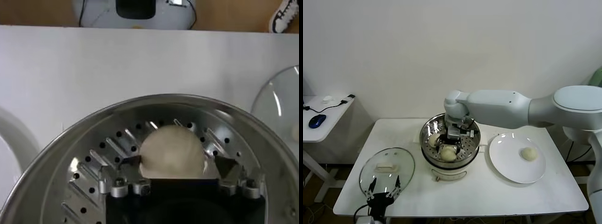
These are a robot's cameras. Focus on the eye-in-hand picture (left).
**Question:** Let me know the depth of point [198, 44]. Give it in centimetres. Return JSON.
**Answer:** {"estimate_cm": 39}

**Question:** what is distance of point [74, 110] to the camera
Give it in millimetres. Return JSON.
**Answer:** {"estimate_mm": 378}

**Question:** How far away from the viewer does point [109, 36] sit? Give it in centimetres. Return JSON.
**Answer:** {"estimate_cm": 38}

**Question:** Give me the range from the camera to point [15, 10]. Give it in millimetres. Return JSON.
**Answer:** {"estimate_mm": 1140}

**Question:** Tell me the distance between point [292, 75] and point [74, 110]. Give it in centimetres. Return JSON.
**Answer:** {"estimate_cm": 45}

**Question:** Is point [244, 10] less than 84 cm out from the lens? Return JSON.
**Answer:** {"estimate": false}

